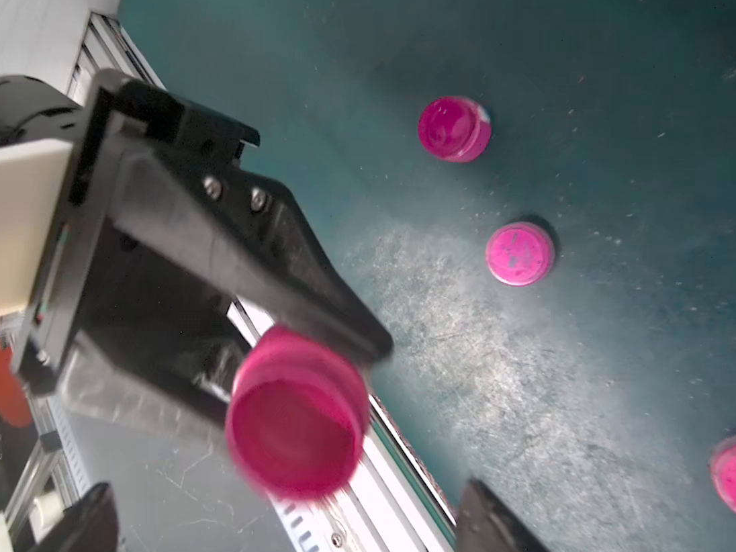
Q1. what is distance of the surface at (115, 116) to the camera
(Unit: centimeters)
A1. 11.6 cm

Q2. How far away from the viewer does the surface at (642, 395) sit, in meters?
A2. 0.259 m

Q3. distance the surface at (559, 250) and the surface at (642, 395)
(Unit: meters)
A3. 0.076 m

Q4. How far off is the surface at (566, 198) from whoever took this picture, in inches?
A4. 10.5 in

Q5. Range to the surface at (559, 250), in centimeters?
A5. 27.1 cm

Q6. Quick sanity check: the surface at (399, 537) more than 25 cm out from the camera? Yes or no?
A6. yes

